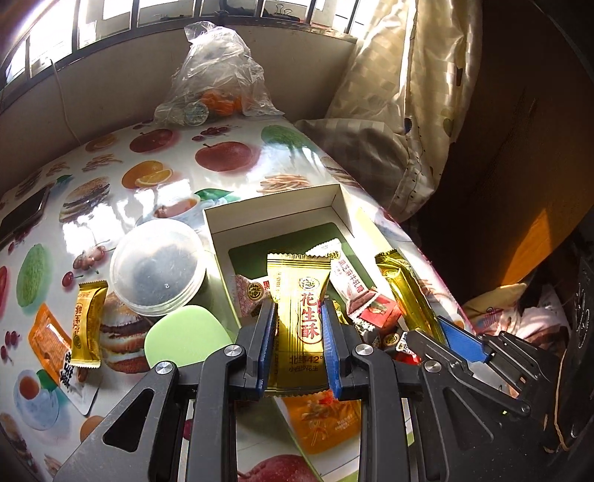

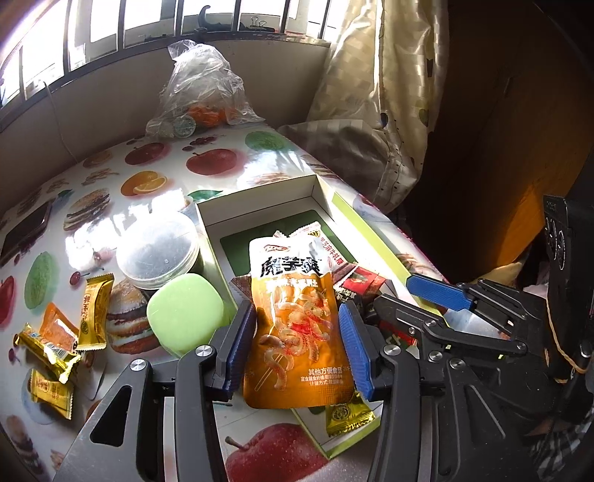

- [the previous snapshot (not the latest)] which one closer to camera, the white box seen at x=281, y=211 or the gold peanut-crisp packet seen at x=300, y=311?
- Should be the gold peanut-crisp packet.
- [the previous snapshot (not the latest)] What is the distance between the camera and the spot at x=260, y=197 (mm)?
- It's roughly 205 millimetres from the lens.
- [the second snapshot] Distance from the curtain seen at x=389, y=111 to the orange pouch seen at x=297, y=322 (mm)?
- The distance is about 571 millimetres.
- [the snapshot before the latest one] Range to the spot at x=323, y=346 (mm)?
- The camera is 104 millimetres from the spot at x=323, y=346.
